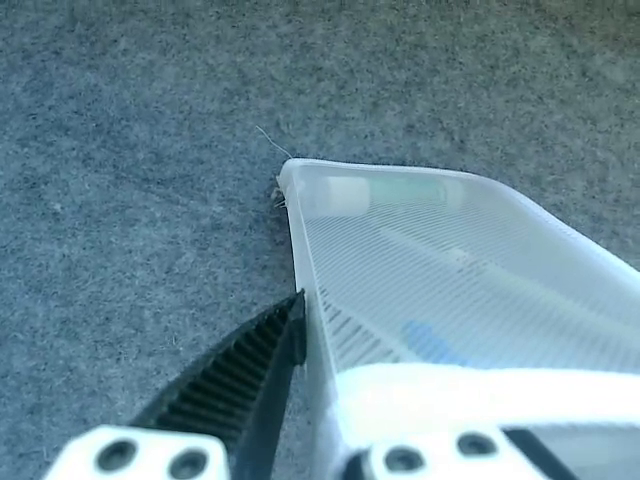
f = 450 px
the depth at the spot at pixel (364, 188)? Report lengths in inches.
Maybe 10.2 in.
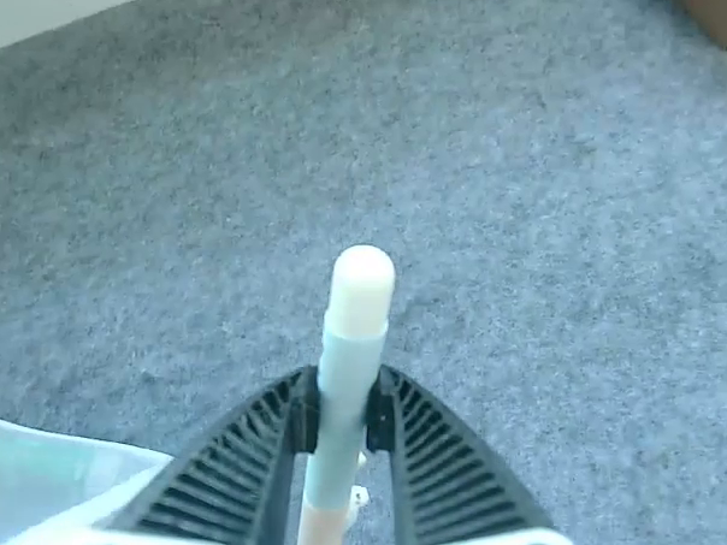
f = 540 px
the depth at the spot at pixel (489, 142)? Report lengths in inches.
Maybe 12.6 in.
